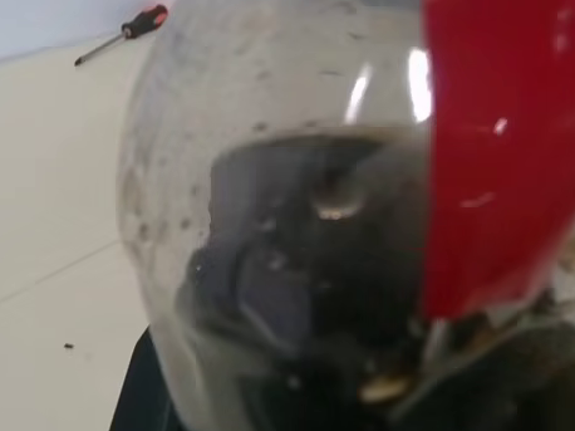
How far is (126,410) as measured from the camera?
2.60 inches

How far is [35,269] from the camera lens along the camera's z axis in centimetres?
24.1

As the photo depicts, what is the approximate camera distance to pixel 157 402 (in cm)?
6.6

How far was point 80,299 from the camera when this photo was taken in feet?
0.72

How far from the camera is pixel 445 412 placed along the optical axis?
65 millimetres

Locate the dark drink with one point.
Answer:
[301,300]

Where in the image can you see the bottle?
(377,211)

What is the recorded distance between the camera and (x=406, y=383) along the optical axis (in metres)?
0.06
